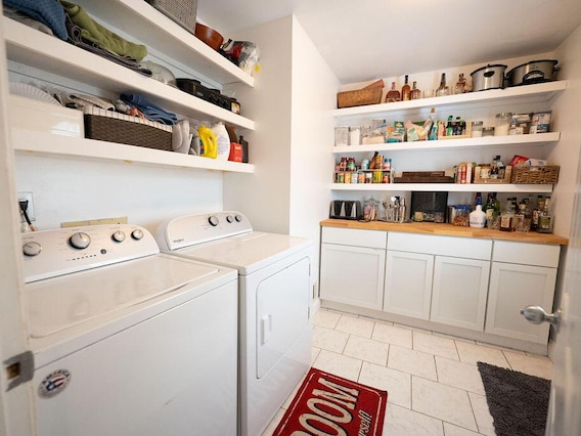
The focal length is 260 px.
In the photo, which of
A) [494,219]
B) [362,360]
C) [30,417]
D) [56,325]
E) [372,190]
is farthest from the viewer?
[372,190]

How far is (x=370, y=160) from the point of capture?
290 cm

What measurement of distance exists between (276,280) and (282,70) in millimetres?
1561

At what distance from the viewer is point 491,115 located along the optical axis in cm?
252

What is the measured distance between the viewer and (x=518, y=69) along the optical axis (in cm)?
220

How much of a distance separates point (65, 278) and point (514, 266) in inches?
110

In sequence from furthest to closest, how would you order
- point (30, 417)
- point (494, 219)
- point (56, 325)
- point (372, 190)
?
point (372, 190), point (494, 219), point (56, 325), point (30, 417)

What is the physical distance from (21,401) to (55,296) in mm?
491

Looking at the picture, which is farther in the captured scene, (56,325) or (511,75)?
(511,75)

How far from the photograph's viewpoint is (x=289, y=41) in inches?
74.5

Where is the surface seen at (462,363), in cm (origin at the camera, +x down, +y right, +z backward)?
(108, 127, -192)

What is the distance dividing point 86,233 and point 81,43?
78cm

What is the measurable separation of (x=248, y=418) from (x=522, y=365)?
2056 mm

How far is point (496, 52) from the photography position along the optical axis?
7.60 feet

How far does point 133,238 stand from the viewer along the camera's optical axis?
1.24 metres

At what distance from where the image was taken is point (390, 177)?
2704mm

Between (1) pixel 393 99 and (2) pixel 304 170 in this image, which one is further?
(1) pixel 393 99

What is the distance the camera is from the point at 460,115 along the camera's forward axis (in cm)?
260

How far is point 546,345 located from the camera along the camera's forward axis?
2.01 m

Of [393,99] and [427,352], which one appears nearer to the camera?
[427,352]

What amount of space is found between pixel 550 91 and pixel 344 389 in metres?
2.77

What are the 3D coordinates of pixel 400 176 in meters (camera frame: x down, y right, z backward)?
(-0.45, 1.18, -2.78)

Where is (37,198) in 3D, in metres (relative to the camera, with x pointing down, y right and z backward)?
(-0.09, -1.15, -1.14)
